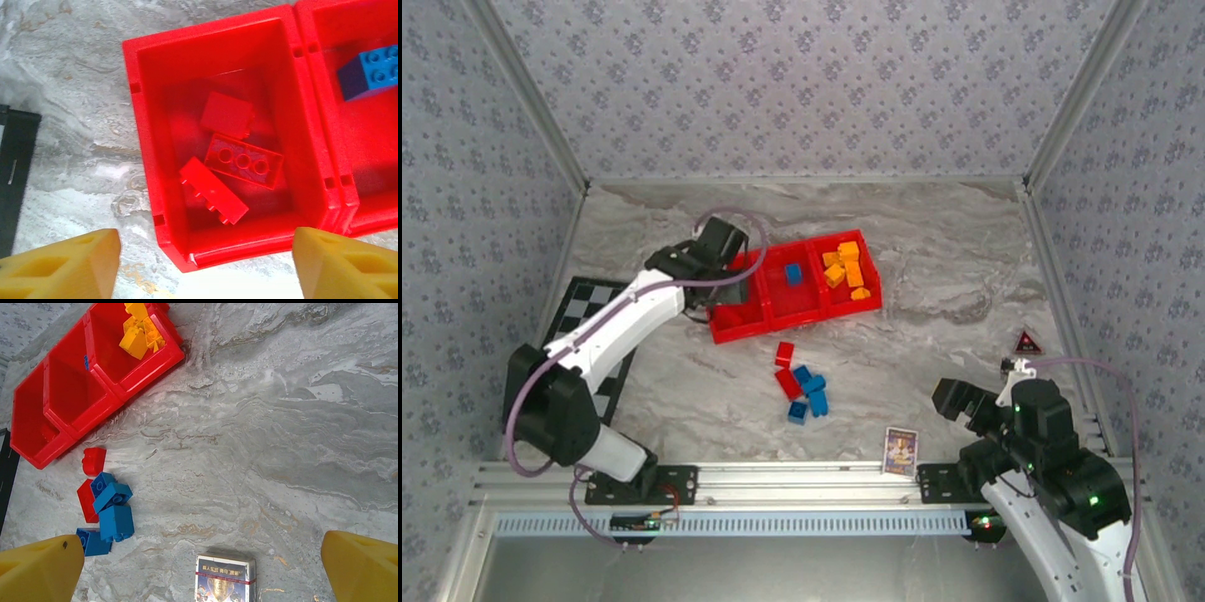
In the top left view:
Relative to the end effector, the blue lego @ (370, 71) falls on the right.
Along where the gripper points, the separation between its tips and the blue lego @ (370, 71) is 135 millimetres.
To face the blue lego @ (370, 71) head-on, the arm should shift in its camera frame up.
